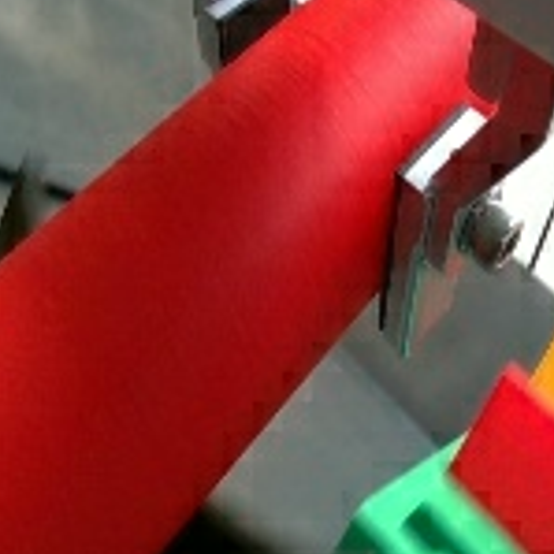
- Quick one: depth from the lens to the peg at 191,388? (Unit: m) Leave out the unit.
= 0.098
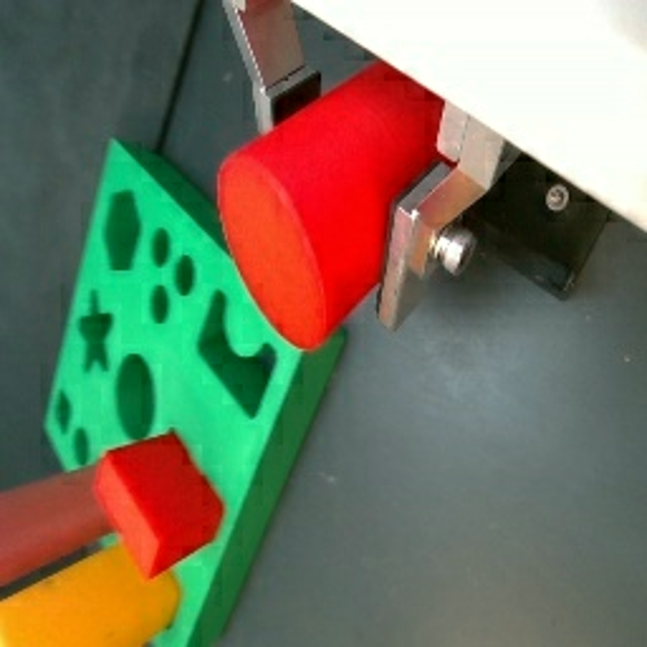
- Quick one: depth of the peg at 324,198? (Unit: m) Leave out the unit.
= 0.112
